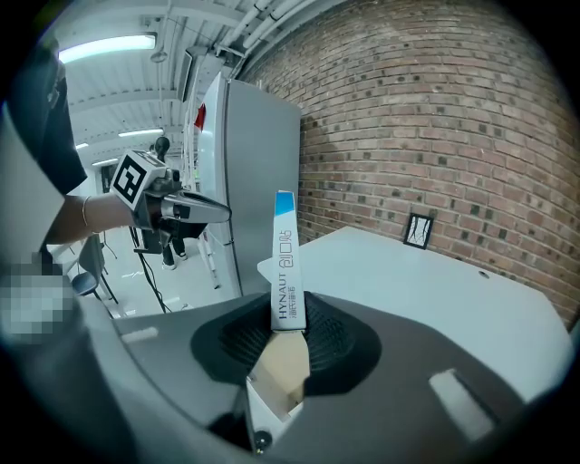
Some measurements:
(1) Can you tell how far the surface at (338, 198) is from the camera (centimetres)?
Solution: Approximately 80.6 cm
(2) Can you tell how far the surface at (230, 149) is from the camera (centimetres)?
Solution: Approximately 56.1 cm
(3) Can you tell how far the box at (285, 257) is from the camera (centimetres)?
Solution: Approximately 10.8 cm
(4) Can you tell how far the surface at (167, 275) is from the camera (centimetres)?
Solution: Approximately 130.1 cm
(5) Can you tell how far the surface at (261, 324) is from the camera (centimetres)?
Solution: Approximately 8.1 cm
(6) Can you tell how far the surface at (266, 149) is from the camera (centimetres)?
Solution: Approximately 68.9 cm
